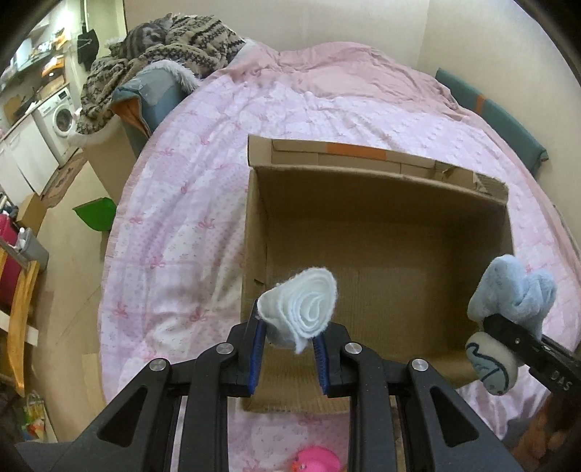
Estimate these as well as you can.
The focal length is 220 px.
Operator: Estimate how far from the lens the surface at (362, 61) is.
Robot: 90 centimetres
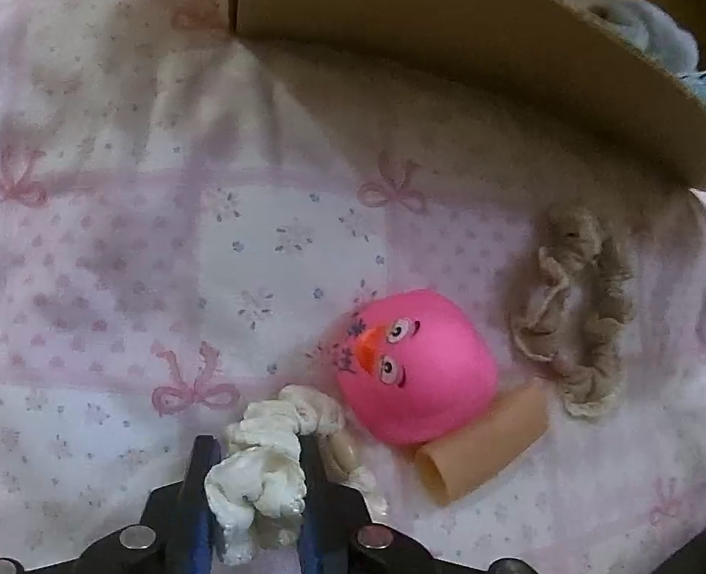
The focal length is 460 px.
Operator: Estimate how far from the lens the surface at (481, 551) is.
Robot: 13 centimetres
